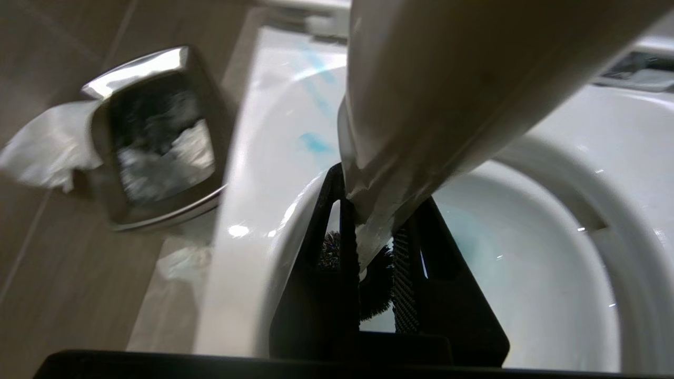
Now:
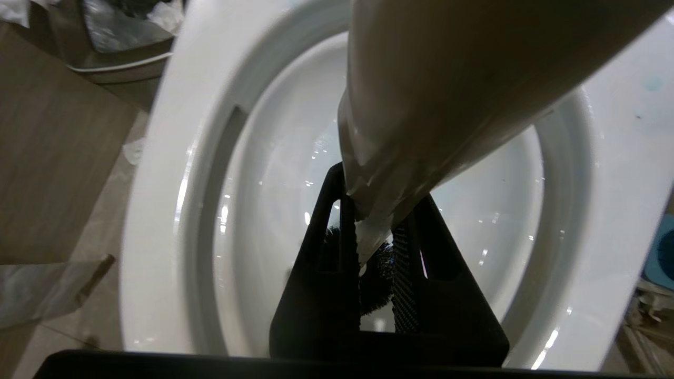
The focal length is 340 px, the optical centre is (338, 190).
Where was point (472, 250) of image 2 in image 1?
hidden
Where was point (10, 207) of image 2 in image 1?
[55, 350]
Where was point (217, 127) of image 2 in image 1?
[263, 307]
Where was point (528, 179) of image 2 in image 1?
[591, 299]
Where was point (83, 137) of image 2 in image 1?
[121, 264]
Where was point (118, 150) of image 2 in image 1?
[152, 267]
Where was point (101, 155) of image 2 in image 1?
[137, 275]
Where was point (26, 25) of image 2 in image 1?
[69, 188]
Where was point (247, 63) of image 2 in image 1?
[286, 238]
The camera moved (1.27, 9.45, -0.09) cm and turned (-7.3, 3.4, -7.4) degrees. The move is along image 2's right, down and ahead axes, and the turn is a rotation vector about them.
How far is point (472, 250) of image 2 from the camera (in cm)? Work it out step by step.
In image 1: hidden, so can't triangulate
Depth by eye ≈ 33.9 cm
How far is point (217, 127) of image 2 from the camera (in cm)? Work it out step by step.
In image 1: (263, 307)
Lens distortion: small
With the camera's turn undone = (263, 307) rotated by (7.3, -3.4, 7.4) degrees = (233, 250)
Parallax in y = 250 - 127 = 123 px
Pixels from centre = 250 - 190 = 60 px
Depth = (focal length * move down - pixels from centre * move ahead) / parallax = (340 * 9.45 - 60 * (-0.09)) / 123 = (3213 - (-5.4)) / 123 = 3218.4 / 123 = 26.2 cm
